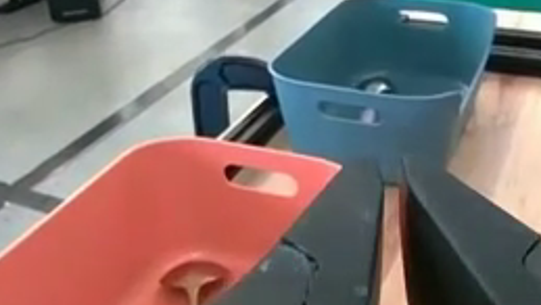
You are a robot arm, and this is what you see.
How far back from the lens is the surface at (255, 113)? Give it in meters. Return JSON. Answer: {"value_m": 0.56}
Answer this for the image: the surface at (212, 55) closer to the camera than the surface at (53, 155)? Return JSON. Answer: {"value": false}
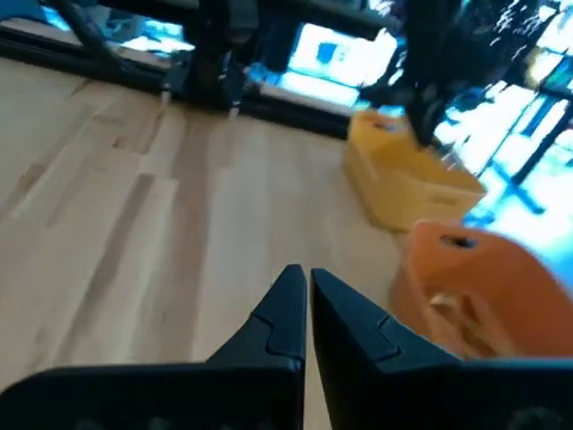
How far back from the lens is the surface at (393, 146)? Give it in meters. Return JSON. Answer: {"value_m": 0.62}
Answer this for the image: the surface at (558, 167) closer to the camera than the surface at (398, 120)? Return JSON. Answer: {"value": false}
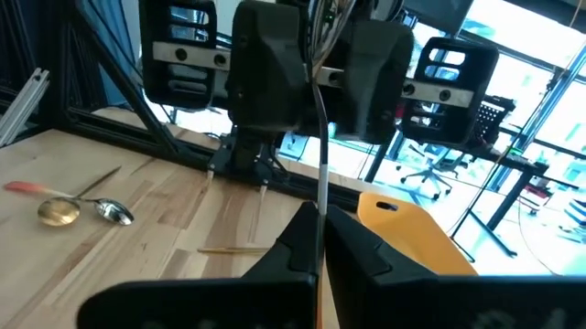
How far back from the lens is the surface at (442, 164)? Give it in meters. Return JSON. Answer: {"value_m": 3.29}
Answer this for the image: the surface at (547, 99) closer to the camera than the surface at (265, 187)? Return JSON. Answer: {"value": false}
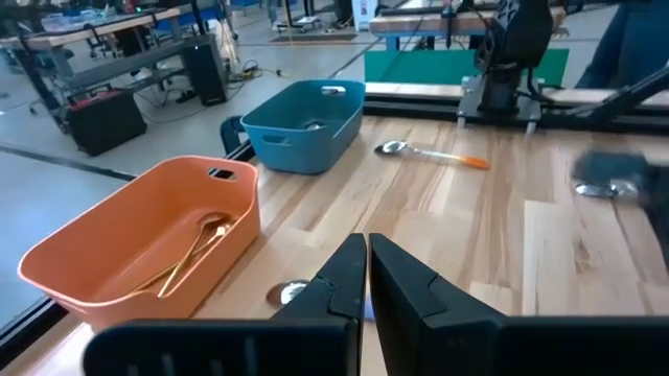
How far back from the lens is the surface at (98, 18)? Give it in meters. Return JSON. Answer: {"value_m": 2.89}
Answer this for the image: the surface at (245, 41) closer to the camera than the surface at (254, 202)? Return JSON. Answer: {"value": false}
